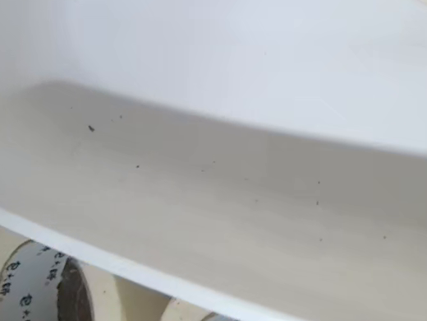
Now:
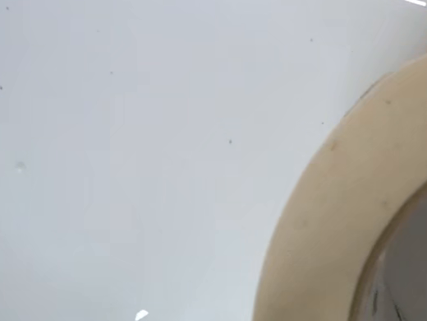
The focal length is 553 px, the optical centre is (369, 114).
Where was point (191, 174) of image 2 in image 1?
out of view
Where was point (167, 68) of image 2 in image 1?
out of view
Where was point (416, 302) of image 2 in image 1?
out of view
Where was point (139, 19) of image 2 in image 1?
out of view
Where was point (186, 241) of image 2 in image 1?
out of view
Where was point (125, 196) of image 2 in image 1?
out of view
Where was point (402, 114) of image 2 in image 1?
out of view
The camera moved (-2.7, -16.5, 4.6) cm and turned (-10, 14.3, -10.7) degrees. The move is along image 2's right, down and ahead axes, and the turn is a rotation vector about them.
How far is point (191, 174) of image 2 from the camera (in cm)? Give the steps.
Match in image 1: out of view, so can't triangulate
Depth ≈ 18.8 cm
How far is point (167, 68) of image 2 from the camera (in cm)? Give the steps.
Match in image 1: out of view, so can't triangulate
Depth ≈ 18.7 cm
